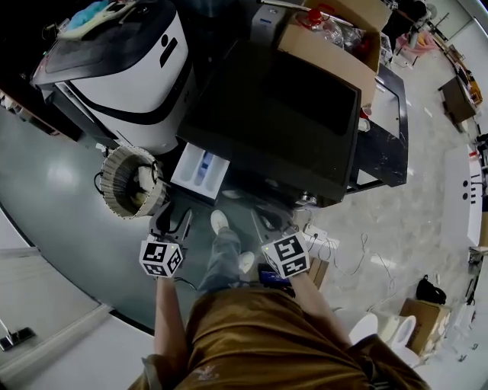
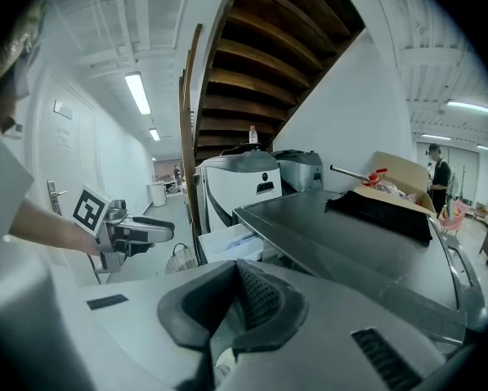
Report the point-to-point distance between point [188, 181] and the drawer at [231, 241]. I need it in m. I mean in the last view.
roughly 1.44 m
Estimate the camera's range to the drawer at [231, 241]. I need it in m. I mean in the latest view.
Looks like 0.35 m.
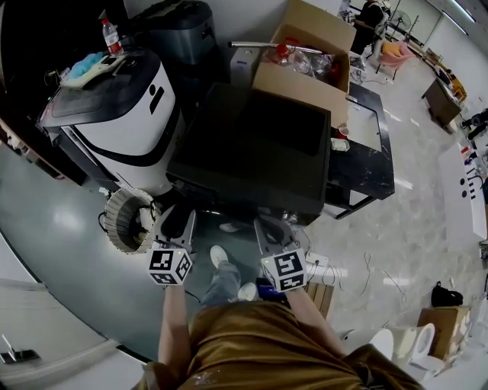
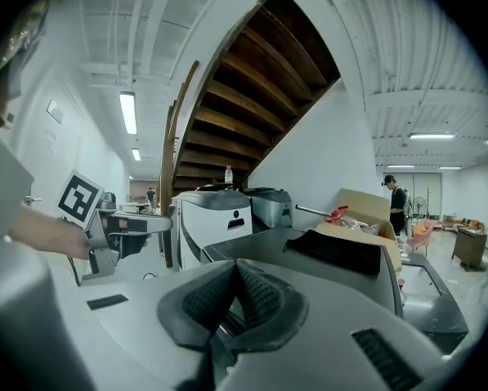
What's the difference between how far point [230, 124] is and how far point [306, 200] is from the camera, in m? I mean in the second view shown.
Around 0.93 m deeper.
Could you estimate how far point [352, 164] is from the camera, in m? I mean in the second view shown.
Approximately 1.05 m.
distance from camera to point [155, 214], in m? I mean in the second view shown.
Estimated at 2.83 m.
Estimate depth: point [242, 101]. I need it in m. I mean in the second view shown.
Point [242, 101] sits about 1.19 m away.
